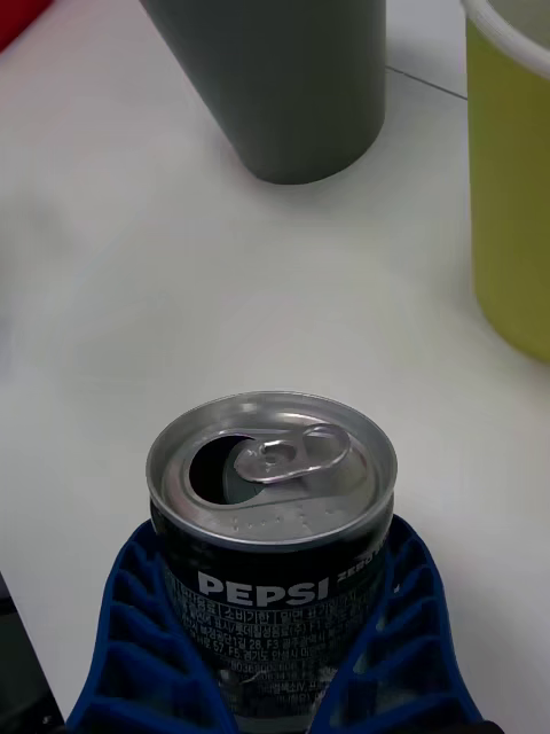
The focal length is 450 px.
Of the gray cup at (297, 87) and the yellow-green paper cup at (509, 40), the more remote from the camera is the gray cup.
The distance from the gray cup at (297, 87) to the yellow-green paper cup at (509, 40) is 23.8 cm.
